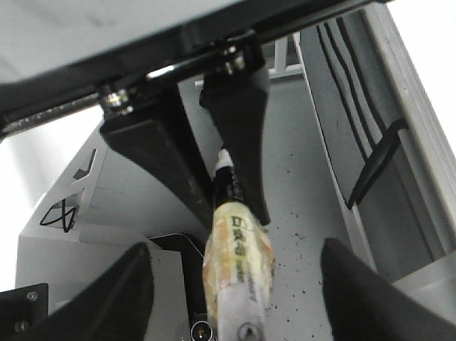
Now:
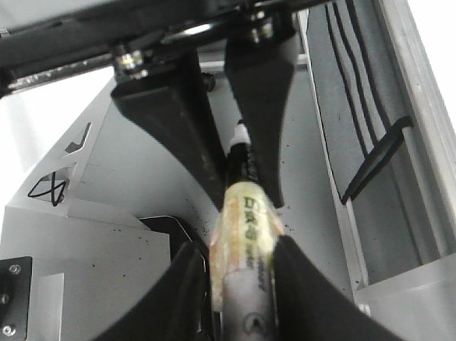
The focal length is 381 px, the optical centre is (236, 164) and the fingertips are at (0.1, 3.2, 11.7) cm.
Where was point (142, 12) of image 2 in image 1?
[125, 56]
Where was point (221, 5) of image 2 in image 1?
[196, 44]
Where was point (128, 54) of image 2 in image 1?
[113, 93]
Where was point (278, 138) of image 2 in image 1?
[259, 160]
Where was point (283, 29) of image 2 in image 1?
[254, 60]
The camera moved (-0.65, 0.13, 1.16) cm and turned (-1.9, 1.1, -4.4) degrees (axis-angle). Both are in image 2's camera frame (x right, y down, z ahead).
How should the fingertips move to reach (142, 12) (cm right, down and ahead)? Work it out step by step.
In image 1: (125, 56)
Lens distortion: small
Corrected for the turn = (125, 56) rotated by (1.9, -1.1, 4.4) degrees = (125, 33)
Disparity in y = 33 - 12 = 21 px
Pixels from centre = 33 - 164 = -131 px
Depth = (focal length × move down - pixels from centre × move ahead) / disparity = (381 × 0.13 - (-131) × 1.16) / 21 = (49.53 - (-151.96)) / 21 = 201.49 / 21 = 9.6 cm
Right of the camera = (x - centre x) × depth / focal length = (142 - 236) × 9.6 / 381 = -2.4 cm
Down from the camera = (y - centre y) × depth / focal length = (12 - 164) × 9.6 / 381 = -3.8 cm
From the fingertips = (right, down, depth) - fingertips = (-2.4, -3.8, 9.6) - (0.1, 3.2, 11.7) = (-2.5, -7.0, -2.1) cm
Between the fingers? no
